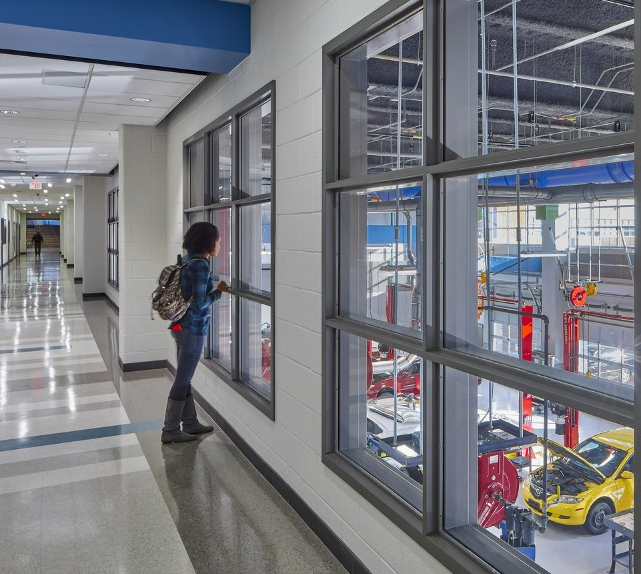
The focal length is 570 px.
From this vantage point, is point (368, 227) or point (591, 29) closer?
point (591, 29)

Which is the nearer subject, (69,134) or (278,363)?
(278,363)

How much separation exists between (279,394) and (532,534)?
1.71 meters

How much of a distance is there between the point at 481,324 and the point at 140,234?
16.2 ft

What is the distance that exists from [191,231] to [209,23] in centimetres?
131

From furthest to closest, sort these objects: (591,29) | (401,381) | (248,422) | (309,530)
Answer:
1. (248,422)
2. (309,530)
3. (401,381)
4. (591,29)

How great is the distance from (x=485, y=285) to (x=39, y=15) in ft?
8.87

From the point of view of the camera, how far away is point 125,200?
594 cm

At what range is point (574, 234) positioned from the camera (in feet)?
4.60

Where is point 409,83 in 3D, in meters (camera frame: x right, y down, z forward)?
(0.34, -0.76, 2.13)

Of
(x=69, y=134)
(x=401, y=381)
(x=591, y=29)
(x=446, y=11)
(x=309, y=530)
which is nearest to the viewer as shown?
(x=591, y=29)

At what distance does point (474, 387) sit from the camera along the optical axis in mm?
1887

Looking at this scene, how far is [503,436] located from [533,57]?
3.63ft

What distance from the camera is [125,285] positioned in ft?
20.0

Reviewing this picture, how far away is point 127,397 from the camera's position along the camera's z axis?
5.04 meters

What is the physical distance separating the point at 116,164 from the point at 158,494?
7.67 m

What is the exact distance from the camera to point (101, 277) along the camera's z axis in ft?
42.8

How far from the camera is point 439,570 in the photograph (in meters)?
1.87

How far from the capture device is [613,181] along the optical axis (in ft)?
4.30

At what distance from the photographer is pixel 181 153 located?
5382 millimetres

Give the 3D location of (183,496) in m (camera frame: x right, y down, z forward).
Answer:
(-0.74, 1.14, 3.12)

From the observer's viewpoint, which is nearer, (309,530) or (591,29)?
(591,29)

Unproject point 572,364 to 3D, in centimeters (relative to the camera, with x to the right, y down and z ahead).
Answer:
(63, 19, 144)
